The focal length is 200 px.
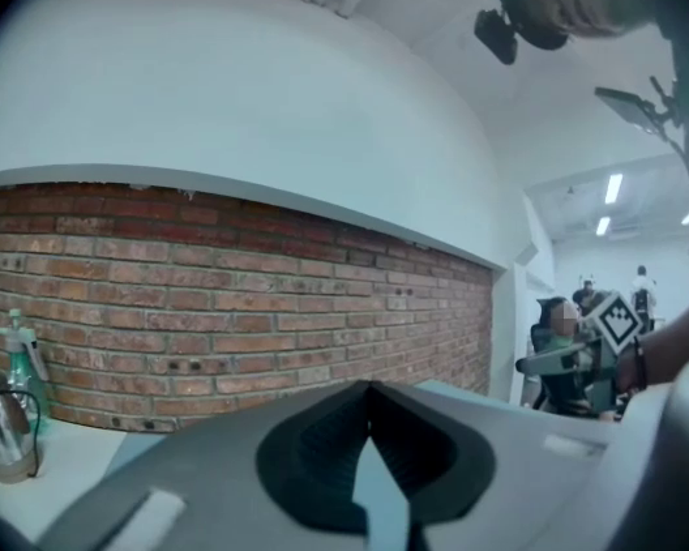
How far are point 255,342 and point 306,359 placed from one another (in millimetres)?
166

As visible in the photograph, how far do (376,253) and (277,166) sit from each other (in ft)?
1.544

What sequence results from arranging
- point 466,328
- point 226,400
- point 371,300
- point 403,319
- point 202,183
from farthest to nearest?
point 466,328 → point 403,319 → point 371,300 → point 226,400 → point 202,183

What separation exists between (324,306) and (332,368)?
0.218m

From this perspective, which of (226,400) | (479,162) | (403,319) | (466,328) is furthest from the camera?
(479,162)

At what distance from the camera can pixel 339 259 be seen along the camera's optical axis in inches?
27.24

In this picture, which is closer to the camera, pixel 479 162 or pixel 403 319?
pixel 403 319

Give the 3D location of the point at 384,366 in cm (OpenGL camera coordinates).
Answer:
(15.7, -36.9, -74.0)

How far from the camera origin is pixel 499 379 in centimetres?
124.5

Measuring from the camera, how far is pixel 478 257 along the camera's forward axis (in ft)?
3.358

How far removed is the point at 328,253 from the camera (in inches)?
26.46

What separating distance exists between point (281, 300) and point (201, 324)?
22.9 cm

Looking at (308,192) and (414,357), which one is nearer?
(308,192)

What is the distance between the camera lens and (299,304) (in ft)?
1.982

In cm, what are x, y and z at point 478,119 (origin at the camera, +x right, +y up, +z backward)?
(132.1, 166.3, -149.2)

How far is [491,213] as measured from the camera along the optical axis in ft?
3.889

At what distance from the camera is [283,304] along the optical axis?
1.908 feet

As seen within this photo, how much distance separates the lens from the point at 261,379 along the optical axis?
0.517 metres

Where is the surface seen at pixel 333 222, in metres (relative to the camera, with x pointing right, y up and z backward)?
(-0.041, 0.187, -0.694)

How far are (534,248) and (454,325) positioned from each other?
1.159 m

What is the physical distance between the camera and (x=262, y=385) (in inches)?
20.30

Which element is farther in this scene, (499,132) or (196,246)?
(499,132)

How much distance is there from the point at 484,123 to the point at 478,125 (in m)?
0.357
